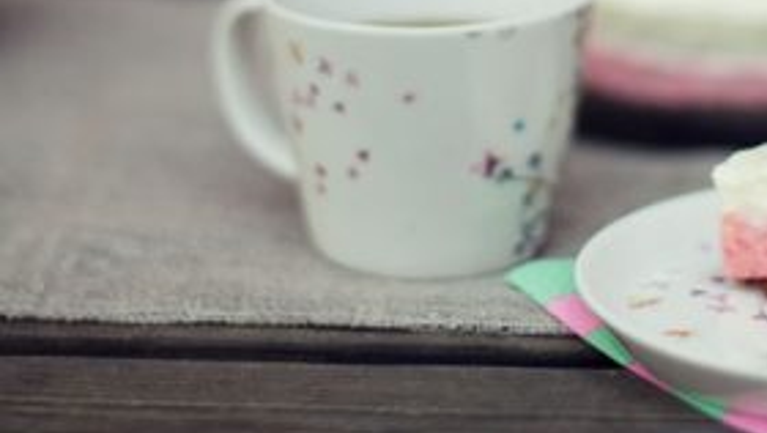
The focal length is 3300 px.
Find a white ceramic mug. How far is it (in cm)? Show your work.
Pixel: (412, 97)
Edge pixels: (215, 34), (565, 146)
Apparent span = sqrt((565 - 215)**2 + (146 - 34)**2) = 367 px
Real span ~ 10.1 cm
Distance = focal length * real span / apparent span = 3300 * 10.1 / 367 = 90.8 cm
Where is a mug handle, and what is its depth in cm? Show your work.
Pixel: (245, 89)
Edge pixels: (225, 4), (278, 176)
Apparent span = sqrt((278 - 225)**2 + (176 - 4)**2) = 180 px
Real span ~ 5.3 cm
Distance = focal length * real span / apparent span = 3300 * 5.3 / 180 = 97.2 cm
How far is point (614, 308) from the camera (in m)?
0.85
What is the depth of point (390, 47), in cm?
88.7
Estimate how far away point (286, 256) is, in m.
0.92
